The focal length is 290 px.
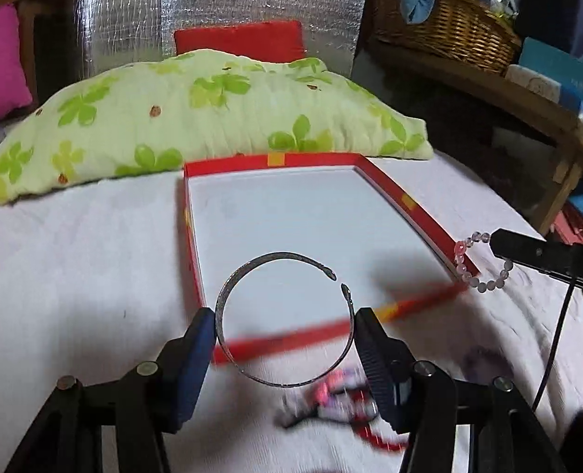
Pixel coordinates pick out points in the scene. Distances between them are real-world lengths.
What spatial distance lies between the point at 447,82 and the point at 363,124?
0.40m

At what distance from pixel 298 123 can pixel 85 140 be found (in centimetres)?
32.8

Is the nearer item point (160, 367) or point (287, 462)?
point (160, 367)

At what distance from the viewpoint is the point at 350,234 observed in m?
0.31

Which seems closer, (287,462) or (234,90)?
(287,462)

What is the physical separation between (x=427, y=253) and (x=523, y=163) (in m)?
0.70

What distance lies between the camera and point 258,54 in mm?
765

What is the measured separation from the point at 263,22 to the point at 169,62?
18.91 inches

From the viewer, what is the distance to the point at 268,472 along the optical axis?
13.1cm

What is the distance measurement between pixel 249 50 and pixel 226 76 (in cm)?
44.6

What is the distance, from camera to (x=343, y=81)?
2.027 ft

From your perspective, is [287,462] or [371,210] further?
[371,210]

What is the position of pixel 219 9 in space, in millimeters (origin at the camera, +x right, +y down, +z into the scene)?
(-225, -737, 689)

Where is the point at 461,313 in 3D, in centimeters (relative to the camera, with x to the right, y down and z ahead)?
(17.1, 7.6, 24.4)

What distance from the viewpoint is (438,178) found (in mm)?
507

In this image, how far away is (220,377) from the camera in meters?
0.18

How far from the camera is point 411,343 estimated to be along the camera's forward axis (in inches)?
8.40

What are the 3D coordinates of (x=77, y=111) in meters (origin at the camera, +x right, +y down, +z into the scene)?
(-0.328, -0.196, 0.318)

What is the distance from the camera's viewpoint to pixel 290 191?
1.187 feet

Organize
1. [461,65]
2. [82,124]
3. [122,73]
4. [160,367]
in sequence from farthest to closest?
[461,65]
[122,73]
[82,124]
[160,367]

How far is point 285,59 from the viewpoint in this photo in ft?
2.63

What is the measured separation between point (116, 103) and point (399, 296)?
454mm

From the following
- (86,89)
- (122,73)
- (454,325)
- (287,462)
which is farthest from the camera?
(122,73)
